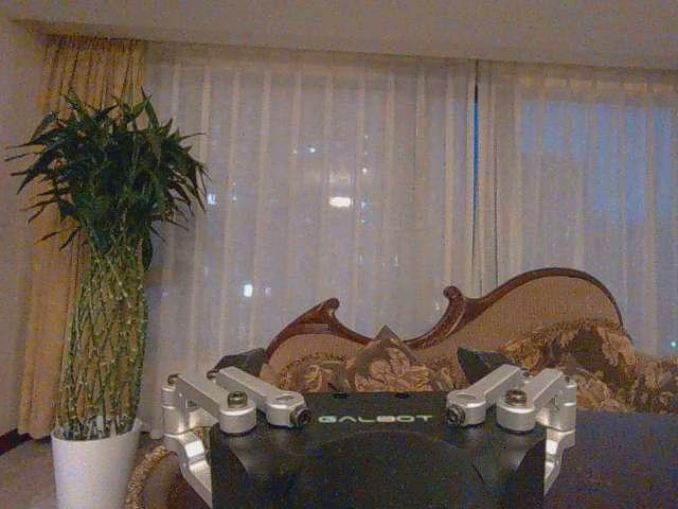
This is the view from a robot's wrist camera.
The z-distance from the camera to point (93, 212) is 1.655m.
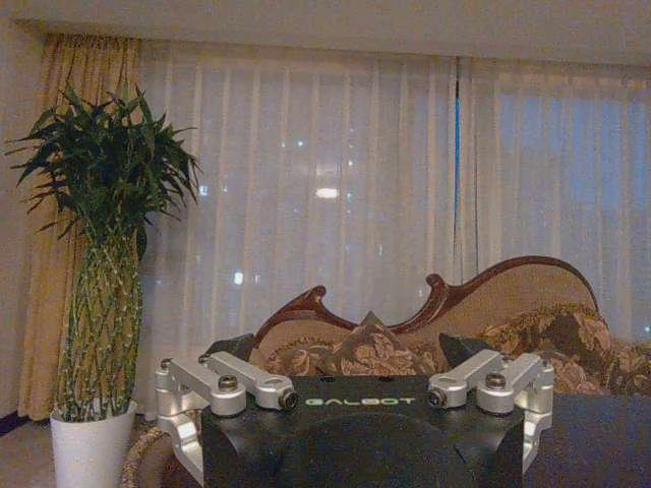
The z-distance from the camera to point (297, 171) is 2.567m.
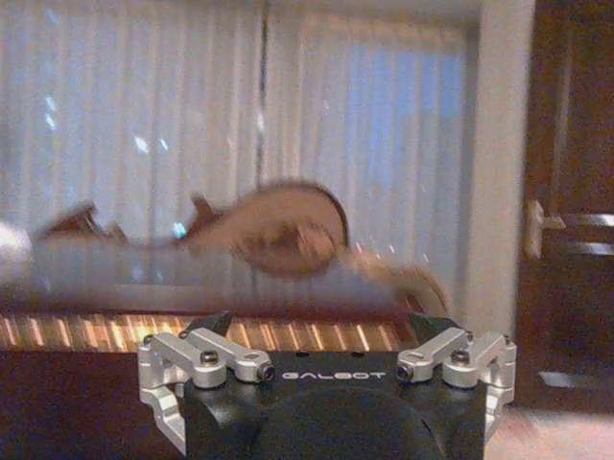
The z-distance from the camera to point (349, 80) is 2.636m.
